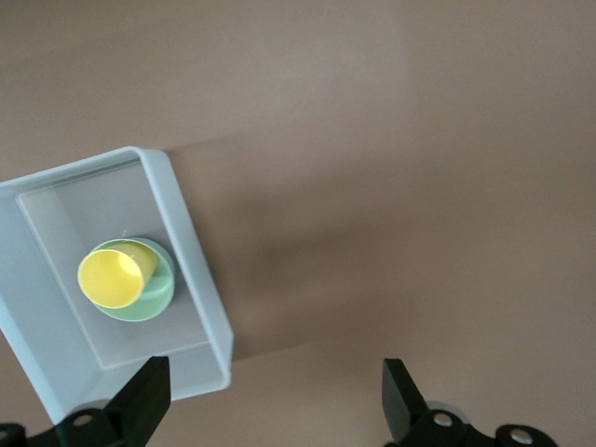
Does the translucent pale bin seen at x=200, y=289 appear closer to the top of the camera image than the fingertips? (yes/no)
yes
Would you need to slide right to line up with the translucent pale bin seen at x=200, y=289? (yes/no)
no
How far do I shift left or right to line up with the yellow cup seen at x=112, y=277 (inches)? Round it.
9 left
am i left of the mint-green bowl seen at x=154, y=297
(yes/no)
no
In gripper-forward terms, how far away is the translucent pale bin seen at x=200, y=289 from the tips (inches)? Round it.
11
